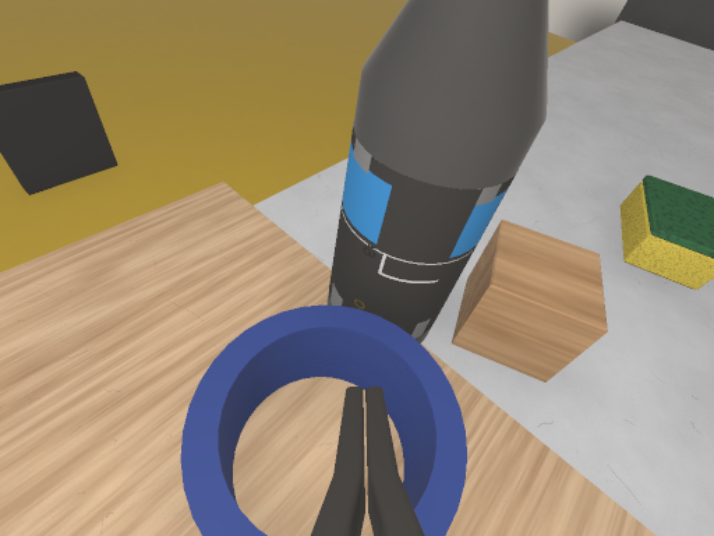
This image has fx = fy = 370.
Input: Check whether the distance from the camera to the bottle at pixel (435, 150) is below 6 centimetres. Return a boolean.
Output: False
Input: Between the spot at (166, 102) and the spot at (21, 205), what's closest to the camera?
Output: The spot at (21, 205)
Input: Work out how far the sponge at pixel (670, 232) is from the camera's viewpoint. No need to be exact.
Output: 26 centimetres
